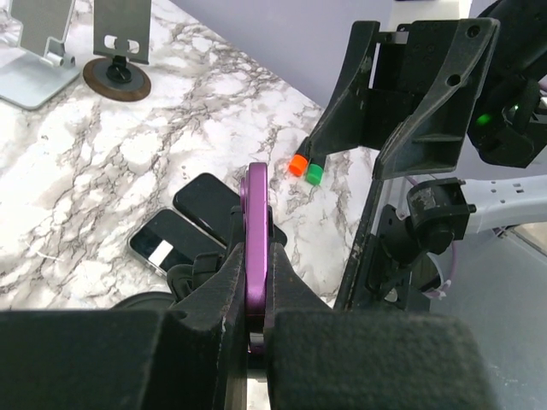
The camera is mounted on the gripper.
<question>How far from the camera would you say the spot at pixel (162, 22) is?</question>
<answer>From the viewpoint of this photo, the spot at pixel (162, 22) is 25.7 inches away.</answer>
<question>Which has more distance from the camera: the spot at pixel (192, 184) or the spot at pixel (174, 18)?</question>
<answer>Of the spot at pixel (174, 18) and the spot at pixel (192, 184), the one with the larger depth is the spot at pixel (174, 18).</answer>
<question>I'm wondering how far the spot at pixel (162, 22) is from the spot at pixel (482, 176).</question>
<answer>The actual distance between the spot at pixel (482, 176) and the spot at pixel (162, 22) is close to 29.4 inches.</answer>
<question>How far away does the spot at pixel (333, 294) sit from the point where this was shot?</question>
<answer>In camera coordinates, the spot at pixel (333, 294) has a depth of 18.0 inches.</answer>
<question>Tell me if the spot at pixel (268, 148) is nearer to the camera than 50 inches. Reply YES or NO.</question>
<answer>YES.</answer>
